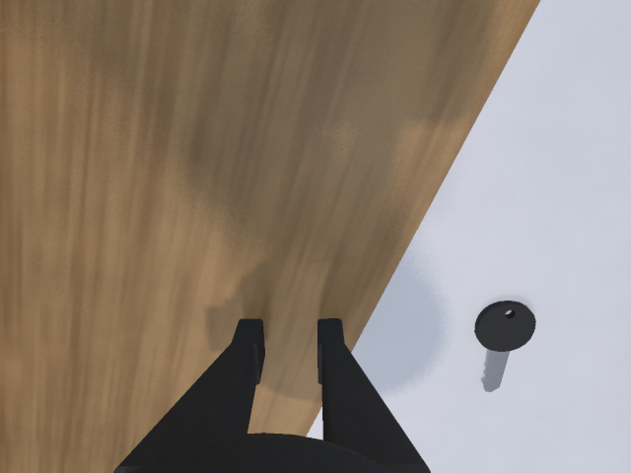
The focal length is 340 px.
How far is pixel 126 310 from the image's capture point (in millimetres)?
148

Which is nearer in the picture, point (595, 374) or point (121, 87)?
point (121, 87)

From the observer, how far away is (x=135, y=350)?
0.15 metres

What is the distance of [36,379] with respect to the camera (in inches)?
6.42

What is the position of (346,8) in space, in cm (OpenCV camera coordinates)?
(1.0, -7.1, 10.6)

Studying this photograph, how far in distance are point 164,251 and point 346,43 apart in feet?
0.33

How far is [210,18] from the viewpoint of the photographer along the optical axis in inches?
4.24

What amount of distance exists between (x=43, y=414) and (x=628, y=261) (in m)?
0.27

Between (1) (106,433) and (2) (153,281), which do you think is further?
(1) (106,433)

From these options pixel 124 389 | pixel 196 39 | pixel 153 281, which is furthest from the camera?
pixel 124 389

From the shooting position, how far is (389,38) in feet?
0.35

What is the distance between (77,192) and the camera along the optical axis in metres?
0.13

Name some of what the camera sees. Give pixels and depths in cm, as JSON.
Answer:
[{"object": "key", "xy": [502, 336], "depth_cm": 14.2}]

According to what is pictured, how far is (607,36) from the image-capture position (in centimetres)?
10.6

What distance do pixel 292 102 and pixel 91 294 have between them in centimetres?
11.6

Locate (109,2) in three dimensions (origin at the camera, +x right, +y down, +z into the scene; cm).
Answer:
(-6.4, -7.3, 10.7)

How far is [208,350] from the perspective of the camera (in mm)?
154

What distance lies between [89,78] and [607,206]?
18.8 centimetres
